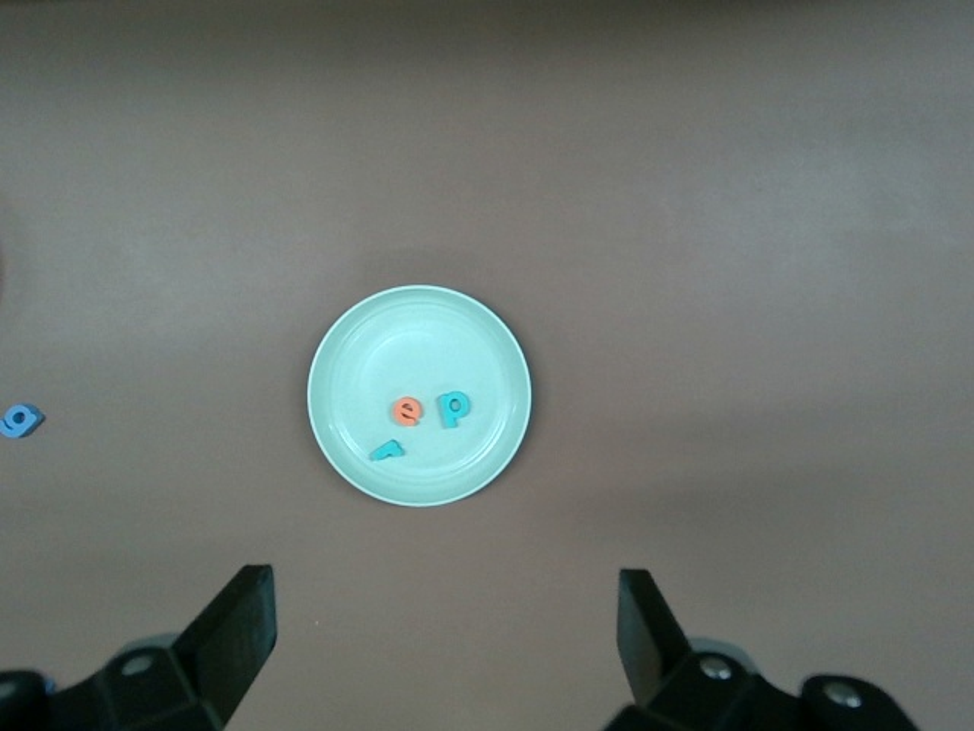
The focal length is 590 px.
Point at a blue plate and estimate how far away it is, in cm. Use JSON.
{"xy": [417, 351], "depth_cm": 54.2}
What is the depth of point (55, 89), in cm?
51.8
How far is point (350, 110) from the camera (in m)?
0.529
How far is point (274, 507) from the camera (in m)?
0.554
